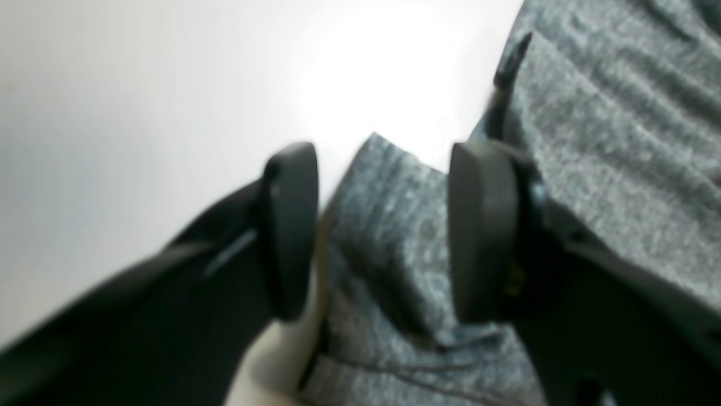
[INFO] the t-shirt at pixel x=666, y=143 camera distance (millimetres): 237
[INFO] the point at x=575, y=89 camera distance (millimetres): 225
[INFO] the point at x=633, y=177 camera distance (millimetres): 230
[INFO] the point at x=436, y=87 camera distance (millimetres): 211
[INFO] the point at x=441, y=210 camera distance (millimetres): 195
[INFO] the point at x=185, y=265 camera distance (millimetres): 73
